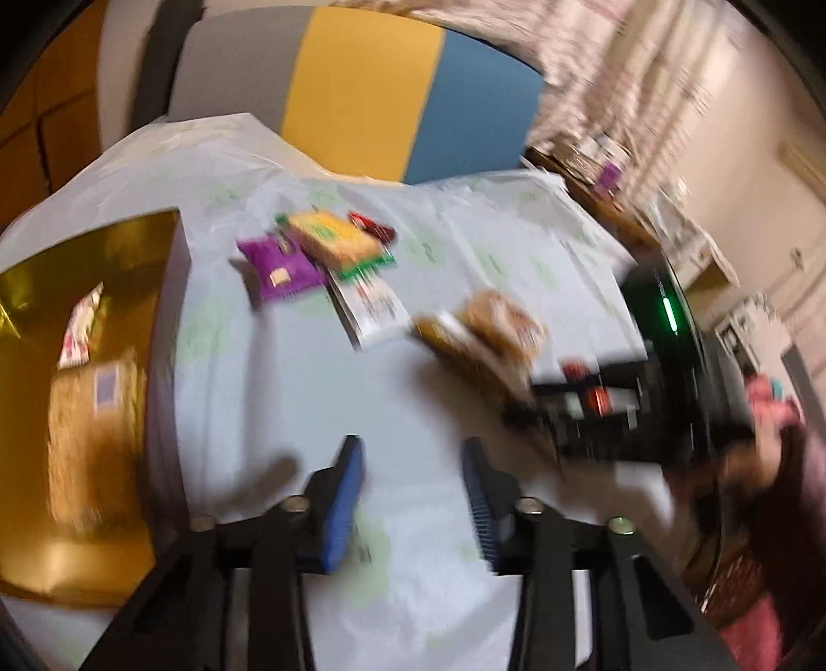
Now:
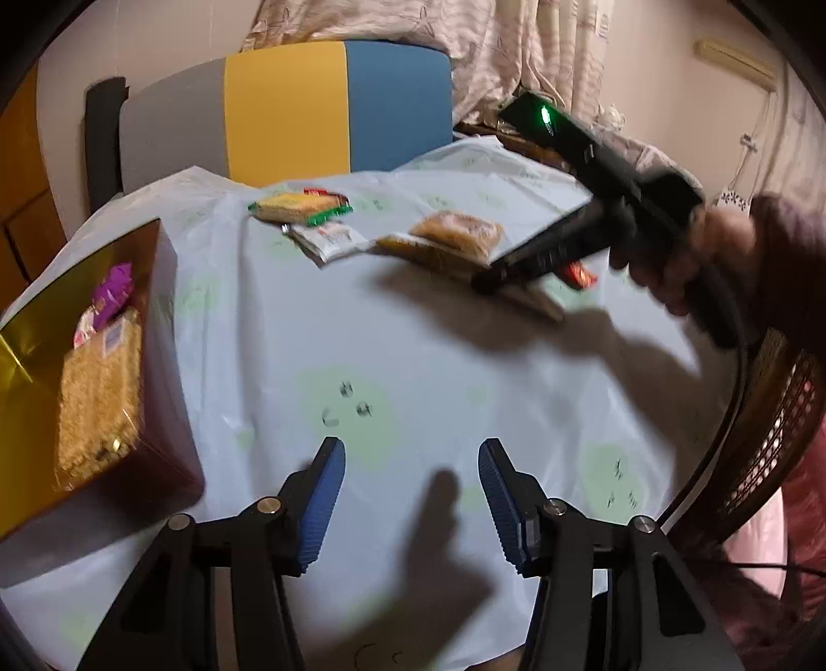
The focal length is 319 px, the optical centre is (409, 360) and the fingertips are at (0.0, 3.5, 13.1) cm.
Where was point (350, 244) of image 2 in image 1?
[390, 322]
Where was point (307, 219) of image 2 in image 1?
[341, 271]
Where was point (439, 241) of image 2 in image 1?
[483, 339]
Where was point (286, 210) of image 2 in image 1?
[318, 245]
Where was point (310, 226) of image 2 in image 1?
[347, 279]
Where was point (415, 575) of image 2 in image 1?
out of view
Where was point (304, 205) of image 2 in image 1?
[340, 248]
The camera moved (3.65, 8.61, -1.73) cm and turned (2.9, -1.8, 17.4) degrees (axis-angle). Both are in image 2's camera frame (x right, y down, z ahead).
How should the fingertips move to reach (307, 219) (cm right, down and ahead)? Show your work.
In image 1: (341, 271)
Lens distortion: too large to triangulate
Depth by eye ≈ 26.6 cm
Right of the camera ≈ -9.5 cm
Down from the camera ≈ -13.1 cm
Offset = (right, down, depth) − fingertips = (-9.5, -13.1, 26.6) − (0.0, 3.5, 13.1) = (-9.5, -16.6, 13.5) cm
If I closed now, would that point be between the fingertips? no
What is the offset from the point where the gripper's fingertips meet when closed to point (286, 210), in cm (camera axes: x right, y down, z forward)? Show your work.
In image 1: (318, 245)
Lens distortion: too large to triangulate
Depth by eye ≈ 27.4 cm
Right of the camera ≈ -12.2 cm
Down from the camera ≈ -14.9 cm
Offset = (right, down, depth) − fingertips = (-12.2, -14.9, 27.4) − (0.0, 3.5, 13.1) = (-12.2, -18.4, 14.3) cm
If I closed now, would that point be between the fingertips? no
